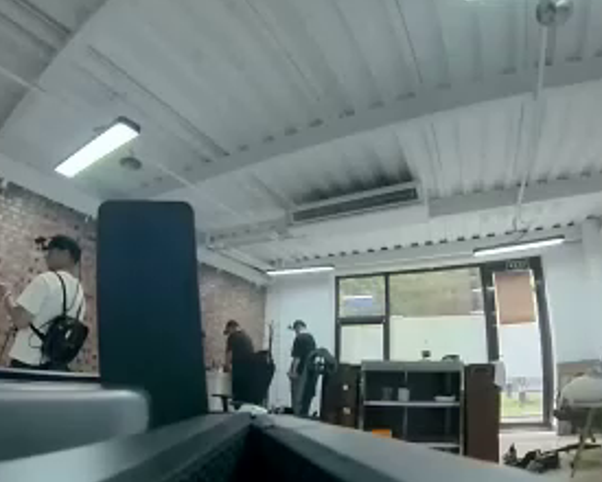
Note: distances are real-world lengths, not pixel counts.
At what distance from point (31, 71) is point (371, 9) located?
2.475 m

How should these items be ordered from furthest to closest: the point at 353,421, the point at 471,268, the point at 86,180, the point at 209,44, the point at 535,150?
the point at 471,268 → the point at 86,180 → the point at 535,150 → the point at 353,421 → the point at 209,44

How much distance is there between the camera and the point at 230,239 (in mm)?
4616

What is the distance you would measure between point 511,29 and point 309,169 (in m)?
2.173

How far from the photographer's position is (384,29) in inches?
73.39

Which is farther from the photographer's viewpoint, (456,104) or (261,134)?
(261,134)

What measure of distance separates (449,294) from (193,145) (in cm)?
447.1

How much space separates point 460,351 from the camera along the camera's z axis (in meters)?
4.891

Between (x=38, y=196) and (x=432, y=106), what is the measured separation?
3.800 meters

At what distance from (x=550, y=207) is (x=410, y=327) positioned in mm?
2732

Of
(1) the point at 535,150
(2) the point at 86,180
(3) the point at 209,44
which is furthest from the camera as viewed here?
(2) the point at 86,180

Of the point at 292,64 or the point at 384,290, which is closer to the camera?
the point at 292,64

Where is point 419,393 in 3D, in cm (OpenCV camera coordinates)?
(98.7, 122.1, 252.8)

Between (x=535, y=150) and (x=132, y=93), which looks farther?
(x=535, y=150)

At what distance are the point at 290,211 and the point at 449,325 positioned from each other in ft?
10.603

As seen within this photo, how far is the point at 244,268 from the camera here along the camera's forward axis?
5486mm

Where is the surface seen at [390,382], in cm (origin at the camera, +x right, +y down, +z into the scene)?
(72.2, 109.3, 247.1)

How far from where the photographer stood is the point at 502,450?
3.351 meters

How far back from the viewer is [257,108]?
8.383ft

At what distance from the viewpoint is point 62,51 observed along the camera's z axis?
5.225ft

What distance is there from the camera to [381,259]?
5.432 m

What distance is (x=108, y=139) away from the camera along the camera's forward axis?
2.132 metres

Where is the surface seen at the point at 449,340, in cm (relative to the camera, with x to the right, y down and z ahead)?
(237.9, 154.5, 500.2)
